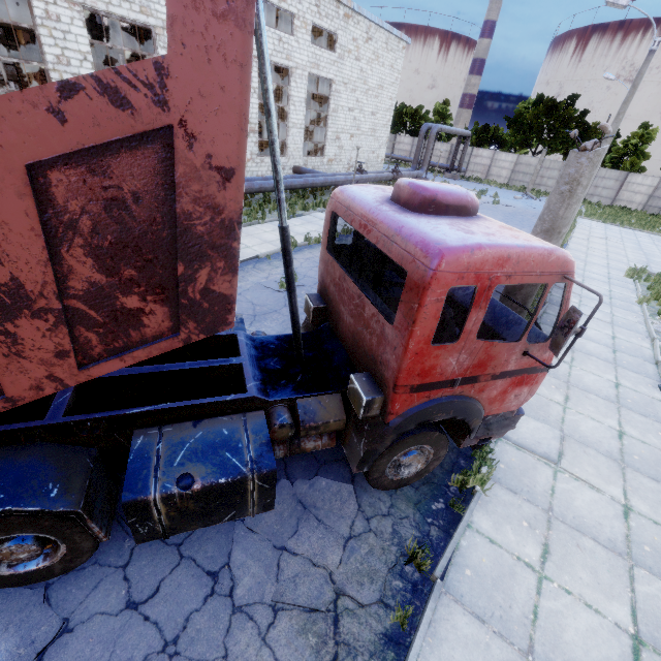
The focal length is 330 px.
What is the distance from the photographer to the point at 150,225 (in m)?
1.85

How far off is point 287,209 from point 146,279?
1769 centimetres

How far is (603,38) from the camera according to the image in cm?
7631

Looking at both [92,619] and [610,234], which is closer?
[92,619]

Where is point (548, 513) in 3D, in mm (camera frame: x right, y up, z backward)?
(3279, -2752, -4961)

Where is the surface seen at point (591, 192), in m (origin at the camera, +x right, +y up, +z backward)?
(30.82, 16.30, -39.06)

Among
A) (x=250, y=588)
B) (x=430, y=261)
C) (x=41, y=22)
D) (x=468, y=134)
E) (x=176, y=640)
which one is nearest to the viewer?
(x=430, y=261)

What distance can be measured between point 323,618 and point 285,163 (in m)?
25.6

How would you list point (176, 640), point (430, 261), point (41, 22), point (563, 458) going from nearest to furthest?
point (430, 261) → point (176, 640) → point (563, 458) → point (41, 22)

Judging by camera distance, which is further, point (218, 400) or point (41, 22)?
point (41, 22)

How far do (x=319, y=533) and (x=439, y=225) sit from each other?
401 cm

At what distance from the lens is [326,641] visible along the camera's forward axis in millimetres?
3430

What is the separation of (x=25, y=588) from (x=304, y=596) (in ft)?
9.64

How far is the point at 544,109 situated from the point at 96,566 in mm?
52929

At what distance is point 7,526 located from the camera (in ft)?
9.57

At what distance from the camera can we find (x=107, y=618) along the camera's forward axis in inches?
133

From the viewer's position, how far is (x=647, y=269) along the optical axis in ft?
57.4

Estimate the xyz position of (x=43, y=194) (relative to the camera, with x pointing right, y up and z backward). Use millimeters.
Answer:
(-1410, 668, -1626)

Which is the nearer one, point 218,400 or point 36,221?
point 36,221

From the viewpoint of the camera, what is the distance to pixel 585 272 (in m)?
15.6

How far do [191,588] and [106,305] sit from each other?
3.44 m

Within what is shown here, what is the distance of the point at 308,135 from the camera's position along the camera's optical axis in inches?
1106

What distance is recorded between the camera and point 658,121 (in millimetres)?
74125
